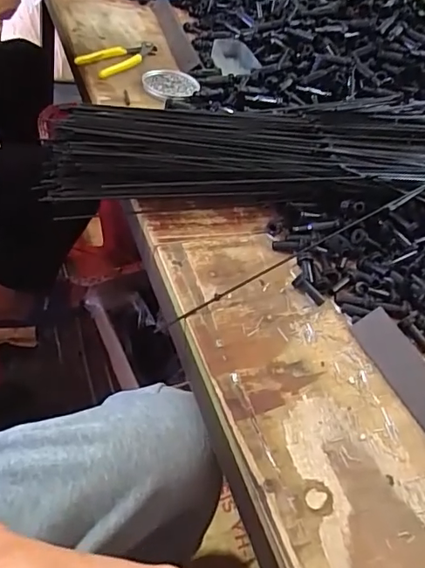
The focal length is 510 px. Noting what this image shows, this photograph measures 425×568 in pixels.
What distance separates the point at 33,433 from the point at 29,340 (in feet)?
2.75

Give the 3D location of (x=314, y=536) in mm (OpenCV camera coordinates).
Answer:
(72, 176, 384)

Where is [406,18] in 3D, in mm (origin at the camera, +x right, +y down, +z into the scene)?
(346, -472, 865)

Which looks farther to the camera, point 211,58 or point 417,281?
point 211,58

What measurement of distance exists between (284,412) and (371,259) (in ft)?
0.76

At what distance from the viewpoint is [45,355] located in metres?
1.28

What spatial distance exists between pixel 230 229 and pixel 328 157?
0.15m

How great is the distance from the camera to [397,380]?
0.49 metres

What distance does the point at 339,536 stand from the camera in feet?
1.28

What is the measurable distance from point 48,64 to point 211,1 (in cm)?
36.9

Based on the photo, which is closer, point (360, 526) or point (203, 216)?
point (360, 526)

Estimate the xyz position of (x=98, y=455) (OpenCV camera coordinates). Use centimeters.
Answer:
(-9.9, 14.7, 45.7)

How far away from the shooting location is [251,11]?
966mm

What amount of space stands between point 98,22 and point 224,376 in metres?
0.77

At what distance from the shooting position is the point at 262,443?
1.377ft

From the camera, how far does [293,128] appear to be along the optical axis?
63.2cm

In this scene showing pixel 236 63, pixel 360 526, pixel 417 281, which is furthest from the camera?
pixel 236 63

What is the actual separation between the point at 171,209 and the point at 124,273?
0.58m

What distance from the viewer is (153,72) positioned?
2.621ft

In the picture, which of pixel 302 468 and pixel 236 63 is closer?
pixel 302 468

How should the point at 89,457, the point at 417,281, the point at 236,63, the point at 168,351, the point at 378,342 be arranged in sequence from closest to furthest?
the point at 89,457 < the point at 378,342 < the point at 417,281 < the point at 236,63 < the point at 168,351

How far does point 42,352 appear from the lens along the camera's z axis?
50.52 inches

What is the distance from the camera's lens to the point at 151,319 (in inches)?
44.49
